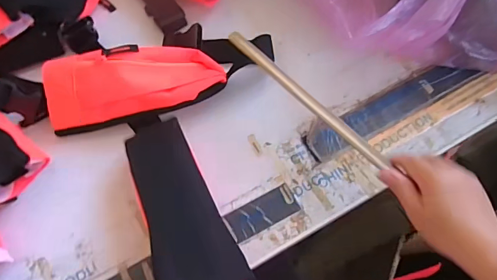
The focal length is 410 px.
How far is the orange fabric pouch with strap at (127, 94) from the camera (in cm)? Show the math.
Endpoints: (47, 106), (246, 56)
Real size ≈ 27.1 cm
Apparent size = √((246 − 47)² + (106 − 56)²) = 205 px
Depth = focal length × real size ÷ apparent size = 410 × 27.1 ÷ 205 = 54.2 cm
